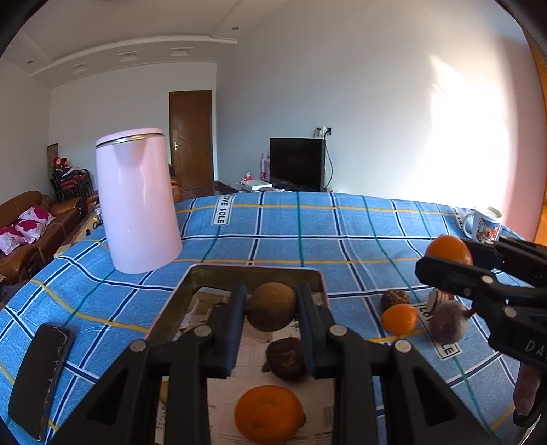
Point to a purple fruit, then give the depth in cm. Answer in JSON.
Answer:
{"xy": [447, 321], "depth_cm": 15.0}

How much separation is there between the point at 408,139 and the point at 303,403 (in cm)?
145.4

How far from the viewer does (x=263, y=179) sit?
8.316ft

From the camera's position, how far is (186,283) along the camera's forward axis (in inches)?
8.51

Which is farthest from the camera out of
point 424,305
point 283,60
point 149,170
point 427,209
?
point 283,60

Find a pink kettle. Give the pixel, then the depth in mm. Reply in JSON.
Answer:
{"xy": [137, 202], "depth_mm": 265}

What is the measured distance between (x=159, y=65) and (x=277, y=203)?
14.657ft

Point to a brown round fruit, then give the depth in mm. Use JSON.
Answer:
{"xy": [272, 306], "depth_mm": 101}

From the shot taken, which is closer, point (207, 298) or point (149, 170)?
point (207, 298)

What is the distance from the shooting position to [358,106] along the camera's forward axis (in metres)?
1.360

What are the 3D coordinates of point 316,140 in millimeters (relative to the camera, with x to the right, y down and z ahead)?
(340, -649, 1594)

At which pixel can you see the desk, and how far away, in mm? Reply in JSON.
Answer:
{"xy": [312, 226], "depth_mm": 416}

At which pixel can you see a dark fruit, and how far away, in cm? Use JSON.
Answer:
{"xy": [286, 359], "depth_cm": 14.5}

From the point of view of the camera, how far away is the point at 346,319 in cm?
21.4

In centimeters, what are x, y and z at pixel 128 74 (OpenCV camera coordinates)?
(-266.3, -282.6, 264.4)

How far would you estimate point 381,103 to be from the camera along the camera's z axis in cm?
118.7

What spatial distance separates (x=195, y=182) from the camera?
13.875ft

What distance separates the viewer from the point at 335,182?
1752mm

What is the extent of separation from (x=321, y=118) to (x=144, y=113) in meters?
3.342

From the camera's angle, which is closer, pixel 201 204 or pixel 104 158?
pixel 104 158

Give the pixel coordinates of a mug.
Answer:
[483,222]

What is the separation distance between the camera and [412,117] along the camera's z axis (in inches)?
40.51

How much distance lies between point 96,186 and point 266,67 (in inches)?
136.39
